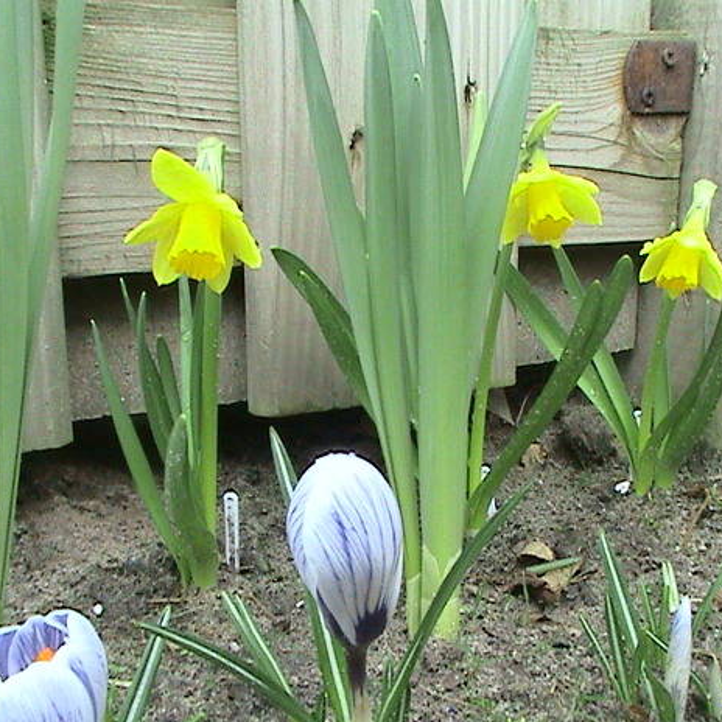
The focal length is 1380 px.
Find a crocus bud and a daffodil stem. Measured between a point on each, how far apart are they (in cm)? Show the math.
Crocus bud: pixel (347, 545), depth ≈ 35.6 cm
Daffodil stem: pixel (484, 375), depth ≈ 57.5 cm
Gap across the image ≈ 6.5 cm
Depth gap = 57.5 − 35.6 = 21.9 cm
Total distance = √(gap across the image² + depth gap²) = √(6.5² + 21.9²) = 22.8 cm
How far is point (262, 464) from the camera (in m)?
0.69
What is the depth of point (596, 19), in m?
0.71
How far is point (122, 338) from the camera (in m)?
0.64
